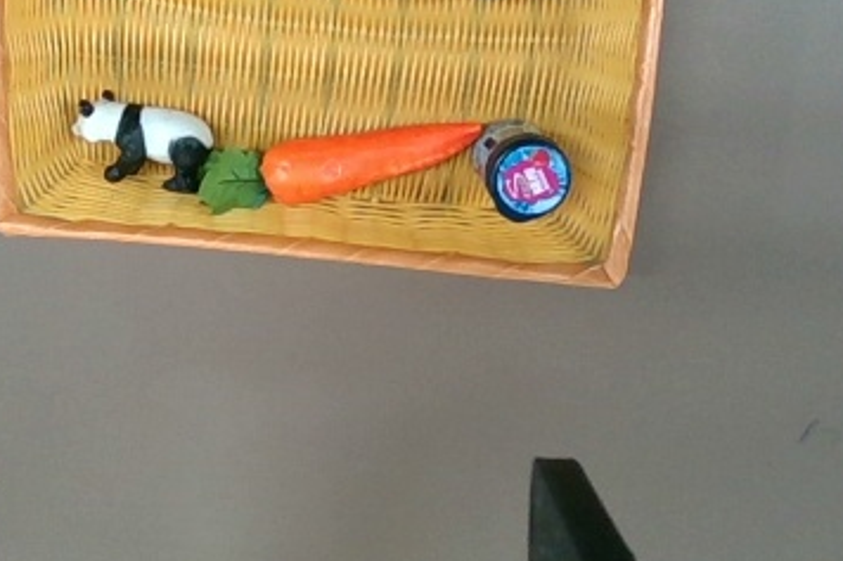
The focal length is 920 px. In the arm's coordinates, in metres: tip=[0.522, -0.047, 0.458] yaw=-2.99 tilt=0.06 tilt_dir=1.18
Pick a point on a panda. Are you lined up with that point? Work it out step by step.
Panda: pixel (176, 138)
Spot straight below the gripper: (323, 169)
Error right in the image ≈ -0.094 m
Error up in the image ≈ 0.022 m
Image right, in the arm's axes = (cos(yaw), sin(yaw)) = (cos(-2.99), sin(-2.99)) = (-0.989, -0.151)
Image up, in the arm's axes = (-sin(yaw), cos(yaw)) = (0.151, -0.989)
Move = error right * image right + error up * image up = -0.094 * (-0.989, -0.151) + 0.022 * (0.151, -0.989) = (0.096, -0.008) m
Target = tip + move = (0.522, -0.047) + (0.096, -0.008) = (0.618, -0.055) m
Length of the move = sqrt(0.096^2 + (-0.008)^2) = 0.096 m
Lined up (within 0.02 m)? 0.096 >= 0.02, so no
